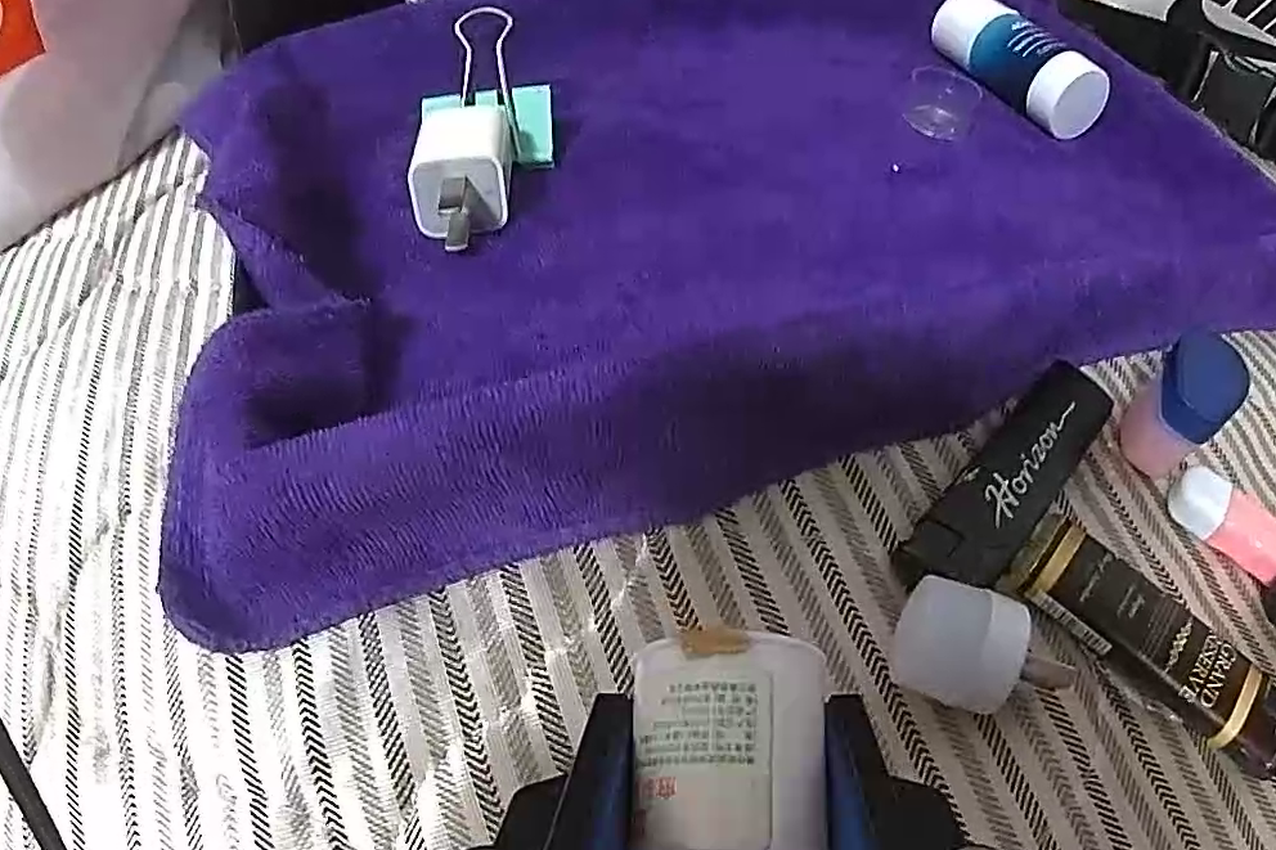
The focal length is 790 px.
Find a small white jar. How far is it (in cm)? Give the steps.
Pixel: (727, 745)
Edges: (634, 748), (823, 748)
Apparent size = 823 - 634 = 189 px
Physical size: about 2.5 cm
Depth = focal length * physical size / apparent size = 790 * 2.5 / 189 = 10.4 cm
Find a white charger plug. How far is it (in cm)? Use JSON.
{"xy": [459, 181], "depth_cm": 18.7}
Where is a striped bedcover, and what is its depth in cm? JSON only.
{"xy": [97, 719], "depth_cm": 12.9}
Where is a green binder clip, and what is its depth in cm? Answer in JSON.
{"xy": [524, 121], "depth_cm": 21.5}
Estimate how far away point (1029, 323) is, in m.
0.168
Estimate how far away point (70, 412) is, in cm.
16.8
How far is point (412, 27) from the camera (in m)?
0.227
